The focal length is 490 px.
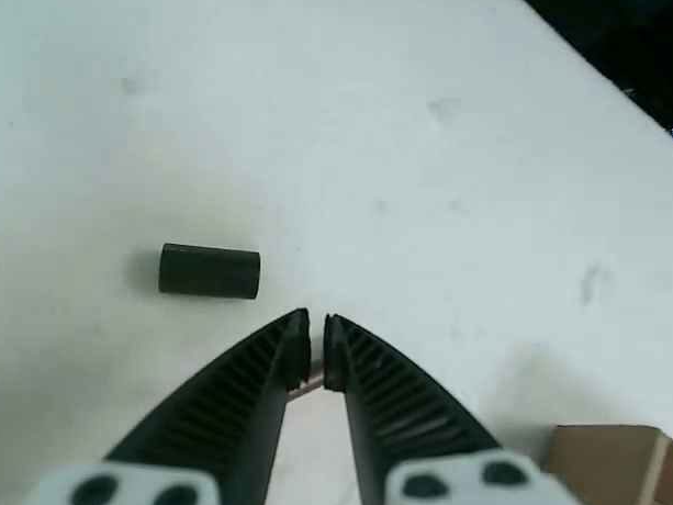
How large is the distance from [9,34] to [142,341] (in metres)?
0.133

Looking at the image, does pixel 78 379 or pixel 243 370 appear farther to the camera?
pixel 78 379

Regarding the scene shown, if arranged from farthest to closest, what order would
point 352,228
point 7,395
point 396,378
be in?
1. point 352,228
2. point 7,395
3. point 396,378

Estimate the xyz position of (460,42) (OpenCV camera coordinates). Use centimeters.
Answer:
(6.6, -11.1, 26.1)

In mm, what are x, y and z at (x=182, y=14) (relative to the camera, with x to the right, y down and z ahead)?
(-68, -105, 222)

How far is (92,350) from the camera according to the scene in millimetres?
171

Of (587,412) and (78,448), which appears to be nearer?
(78,448)

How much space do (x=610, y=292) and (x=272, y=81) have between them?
0.186 meters

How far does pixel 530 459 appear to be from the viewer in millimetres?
199

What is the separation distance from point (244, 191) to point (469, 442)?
0.143m

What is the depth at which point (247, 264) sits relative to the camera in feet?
0.592

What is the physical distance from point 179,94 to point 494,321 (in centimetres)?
16.4

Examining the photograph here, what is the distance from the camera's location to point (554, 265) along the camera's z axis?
231mm

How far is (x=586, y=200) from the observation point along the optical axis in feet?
0.813

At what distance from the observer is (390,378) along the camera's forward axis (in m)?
0.107

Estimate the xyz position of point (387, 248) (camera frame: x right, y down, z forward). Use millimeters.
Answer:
(22, -2, 211)

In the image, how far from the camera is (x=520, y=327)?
0.709 feet

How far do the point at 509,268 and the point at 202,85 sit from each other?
157mm

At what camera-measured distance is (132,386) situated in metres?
0.171

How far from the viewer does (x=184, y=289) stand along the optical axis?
177 millimetres

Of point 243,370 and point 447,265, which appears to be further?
point 447,265

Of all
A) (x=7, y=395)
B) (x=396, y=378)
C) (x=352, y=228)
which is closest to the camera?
(x=396, y=378)
